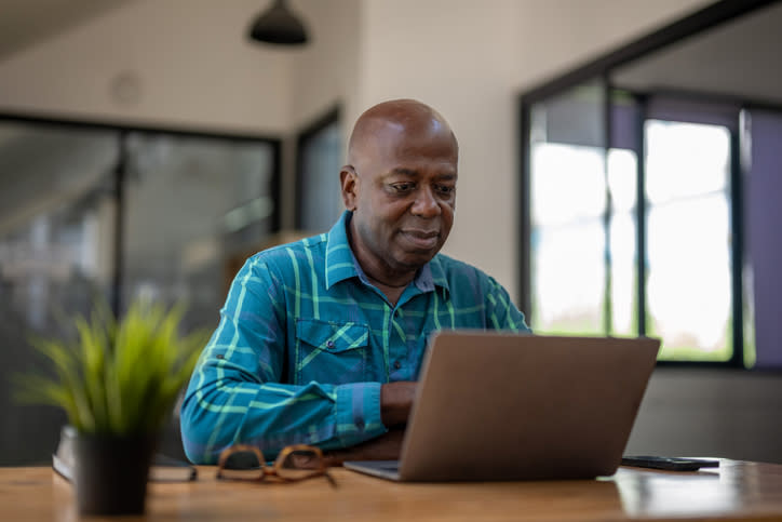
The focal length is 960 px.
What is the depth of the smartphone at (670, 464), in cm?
157.0
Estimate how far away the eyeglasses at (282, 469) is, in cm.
133.4
